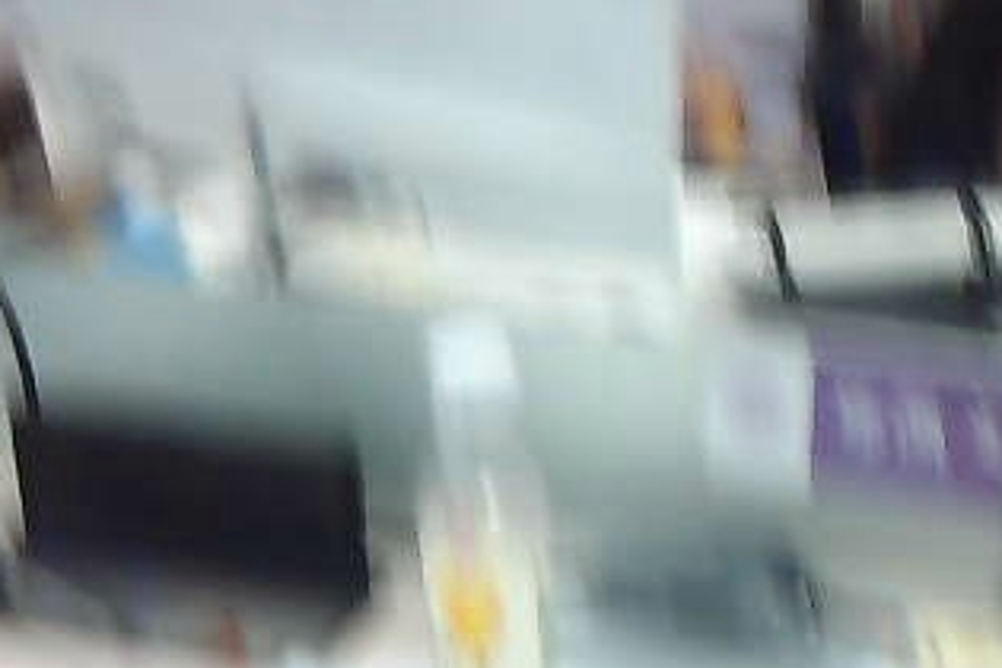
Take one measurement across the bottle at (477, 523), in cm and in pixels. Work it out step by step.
True span ≈ 6.1 cm
Endpoints: (418, 524), (545, 522)
Span in pixels = √((545 − 418)² + (524 − 522)²) = 127 px
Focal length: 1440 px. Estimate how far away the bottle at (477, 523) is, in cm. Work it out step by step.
Distance = focal length × true span / span in pixels = 1440 × 6.1 / 127 = 69.2 cm
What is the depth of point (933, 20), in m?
1.639
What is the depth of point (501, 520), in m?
0.685
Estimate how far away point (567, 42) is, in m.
0.876
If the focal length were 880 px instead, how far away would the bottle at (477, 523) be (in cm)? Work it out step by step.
Distance = focal length × true span / span in pixels = 880 × 6.1 / 127 = 42.3 cm
